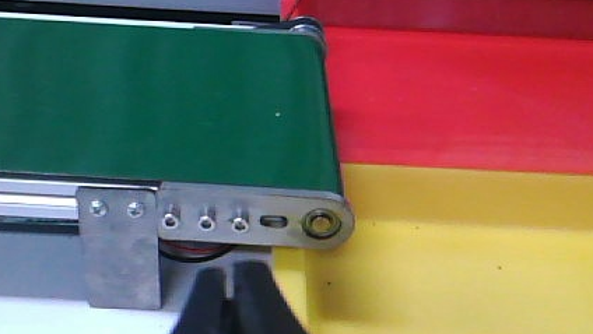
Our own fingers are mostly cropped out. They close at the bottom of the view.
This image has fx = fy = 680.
(1) State the distance between the gripper fingertips and the metal bracket at (116,217). I need it in centimeters.
Solution: 18.2
